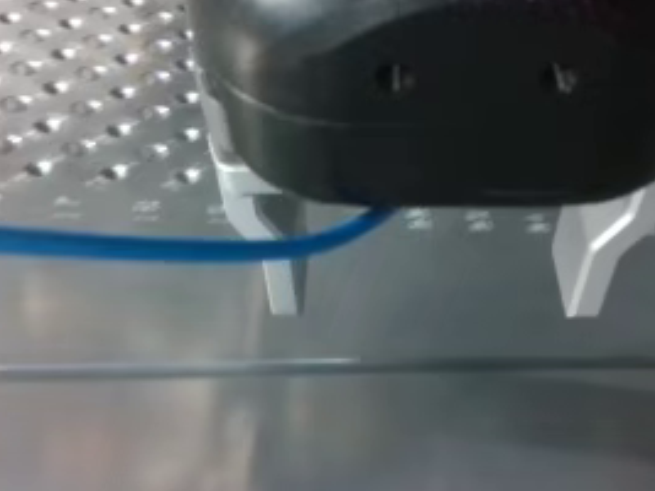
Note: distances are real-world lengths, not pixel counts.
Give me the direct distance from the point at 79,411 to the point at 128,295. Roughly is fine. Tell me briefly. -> Around 0.03 metres, point to point.
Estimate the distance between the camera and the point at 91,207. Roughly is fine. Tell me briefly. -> It's roughly 0.21 metres from the lens.
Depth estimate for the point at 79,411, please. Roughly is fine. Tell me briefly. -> The camera is 0.16 metres from the point at 79,411.
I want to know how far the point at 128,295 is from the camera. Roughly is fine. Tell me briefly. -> I'd say 0.19 metres.
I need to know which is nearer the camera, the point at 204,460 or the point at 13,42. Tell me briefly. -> The point at 204,460 is the nearer one.
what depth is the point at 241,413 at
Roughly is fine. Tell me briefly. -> 0.17 metres or so.
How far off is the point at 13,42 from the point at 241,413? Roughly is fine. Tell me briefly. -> That's roughly 0.16 metres.
